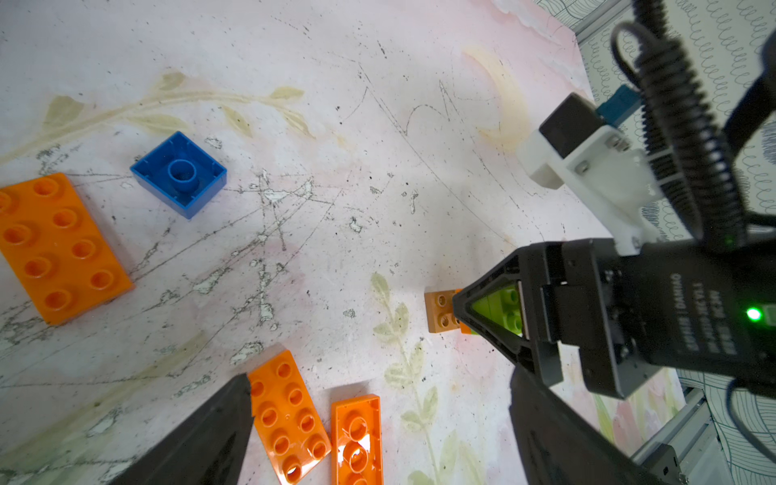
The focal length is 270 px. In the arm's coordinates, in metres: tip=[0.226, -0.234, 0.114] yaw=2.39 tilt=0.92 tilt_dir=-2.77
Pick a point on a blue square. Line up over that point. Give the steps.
Blue square: at (179, 172)
Going straight down, the gripper lands at: (305, 365)
Error right in the picture: about -0.086 m
Error up in the picture: about 0.100 m
Picture right, in the arm's axes = (cos(yaw), sin(yaw)) = (cos(2.39), sin(2.39)) = (-0.731, 0.683)
Picture up, in the arm's axes = (-sin(yaw), cos(yaw)) = (-0.683, -0.731)
Move = error right * picture right + error up * picture up = -0.086 * (-0.731, 0.683) + 0.100 * (-0.683, -0.731) = (-0.005, -0.132) m
New position = tip + move = (0.226, -0.234) + (-0.005, -0.132) = (0.221, -0.366) m
Length of the move = sqrt((-0.005)^2 + (-0.132)^2) = 0.132 m
Lined up before the move (within 0.02 m)? 0.132 >= 0.02, so no
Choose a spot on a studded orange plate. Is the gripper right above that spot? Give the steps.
Studded orange plate: at (71, 275)
Going straight down, the gripper lands at: (305, 365)
Error right in the picture: about -0.117 m
Error up in the picture: about 0.041 m
Picture right, in the arm's axes = (cos(yaw), sin(yaw)) = (cos(2.39), sin(2.39)) = (-0.731, 0.683)
Picture up, in the arm's axes = (-sin(yaw), cos(yaw)) = (-0.683, -0.731)
Move = error right * picture right + error up * picture up = -0.117 * (-0.731, 0.683) + 0.041 * (-0.683, -0.731) = (0.058, -0.110) m
New position = tip + move = (0.226, -0.234) + (0.058, -0.110) = (0.284, -0.344) m
Length of the move = sqrt(0.058^2 + (-0.110)^2) = 0.124 m
Lined up (within 0.02 m)? 0.124 >= 0.02, so no
